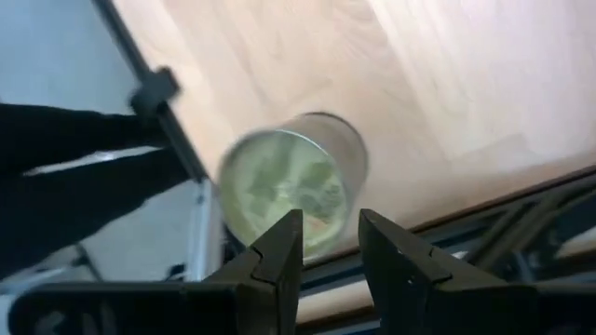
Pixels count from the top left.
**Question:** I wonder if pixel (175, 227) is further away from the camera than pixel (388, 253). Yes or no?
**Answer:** Yes

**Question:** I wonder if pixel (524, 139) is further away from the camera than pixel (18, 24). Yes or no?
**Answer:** No

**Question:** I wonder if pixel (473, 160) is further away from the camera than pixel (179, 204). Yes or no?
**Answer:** No

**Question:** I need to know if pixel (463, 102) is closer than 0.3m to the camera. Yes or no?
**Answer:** Yes

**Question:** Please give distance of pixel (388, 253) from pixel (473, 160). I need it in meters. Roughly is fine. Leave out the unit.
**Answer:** 0.17

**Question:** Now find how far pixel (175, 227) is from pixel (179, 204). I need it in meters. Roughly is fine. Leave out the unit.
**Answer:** 0.12

